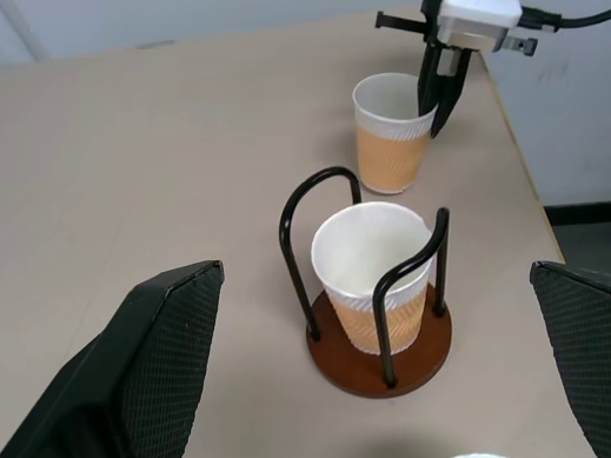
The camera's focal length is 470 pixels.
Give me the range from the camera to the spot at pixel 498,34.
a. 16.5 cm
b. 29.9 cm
b
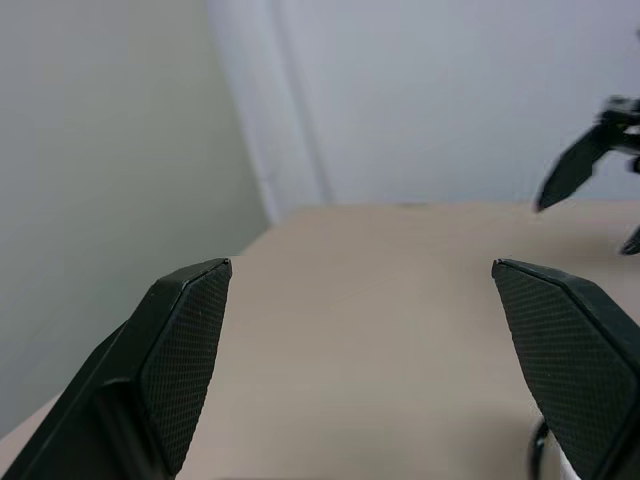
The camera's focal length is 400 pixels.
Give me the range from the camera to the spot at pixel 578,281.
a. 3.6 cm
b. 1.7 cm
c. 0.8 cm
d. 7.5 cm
d
